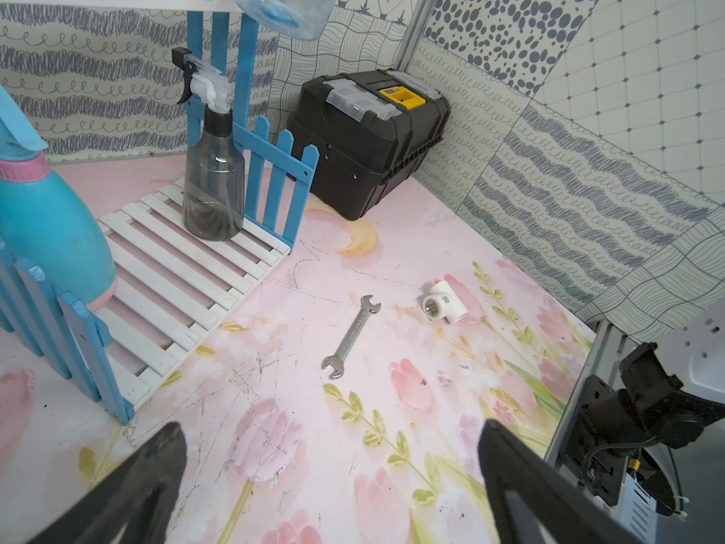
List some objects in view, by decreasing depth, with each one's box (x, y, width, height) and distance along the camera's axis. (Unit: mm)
1. black toolbox: [287, 70, 163, 150]; 491 mm
2. white pipe fitting: [422, 281, 46, 43]; 476 mm
3. metal wrench: [322, 295, 59, 84]; 390 mm
4. blue white wooden shelf: [96, 182, 194, 227]; 377 mm

